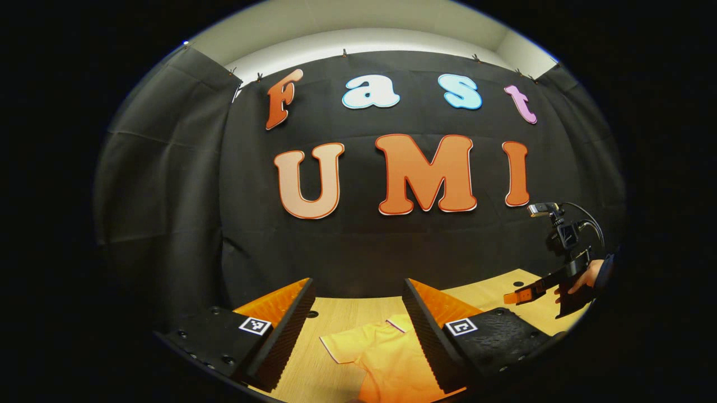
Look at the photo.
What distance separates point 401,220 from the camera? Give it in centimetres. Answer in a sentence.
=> Point 401,220 sits 69.3 cm from the camera.
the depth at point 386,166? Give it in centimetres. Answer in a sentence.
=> Point 386,166 is at a depth of 67.8 cm.
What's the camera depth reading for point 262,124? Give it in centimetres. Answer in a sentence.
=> Point 262,124 sits 76.3 cm from the camera.
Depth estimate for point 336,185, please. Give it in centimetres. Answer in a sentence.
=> Measured from the camera, point 336,185 is 71.0 cm away.
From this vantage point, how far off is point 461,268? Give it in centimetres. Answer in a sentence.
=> In this image, the depth of point 461,268 is roughly 68.4 cm.
